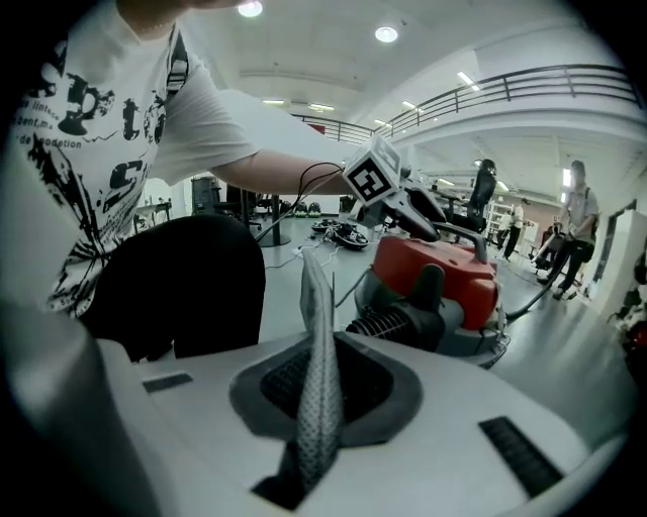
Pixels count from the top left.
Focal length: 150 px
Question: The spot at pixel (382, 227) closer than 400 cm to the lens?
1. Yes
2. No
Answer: 1. Yes

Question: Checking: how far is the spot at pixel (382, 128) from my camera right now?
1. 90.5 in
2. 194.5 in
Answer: 2. 194.5 in

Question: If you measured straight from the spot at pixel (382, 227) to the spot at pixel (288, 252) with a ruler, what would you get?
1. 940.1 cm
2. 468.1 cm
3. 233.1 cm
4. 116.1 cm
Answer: 3. 233.1 cm

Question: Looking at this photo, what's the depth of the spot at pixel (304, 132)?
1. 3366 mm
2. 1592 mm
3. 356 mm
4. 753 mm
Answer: 1. 3366 mm

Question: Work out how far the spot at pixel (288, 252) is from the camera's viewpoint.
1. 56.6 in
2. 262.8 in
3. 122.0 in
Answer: 1. 56.6 in

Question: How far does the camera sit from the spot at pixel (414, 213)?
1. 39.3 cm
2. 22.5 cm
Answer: 2. 22.5 cm

